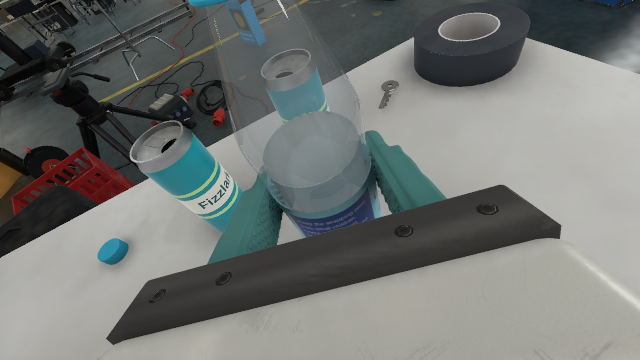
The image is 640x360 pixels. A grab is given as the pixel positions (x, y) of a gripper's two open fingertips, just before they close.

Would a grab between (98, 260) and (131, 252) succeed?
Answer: Yes

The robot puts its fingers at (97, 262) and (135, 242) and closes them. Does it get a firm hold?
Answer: Yes

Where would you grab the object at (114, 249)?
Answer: [[101, 272], [130, 235]]

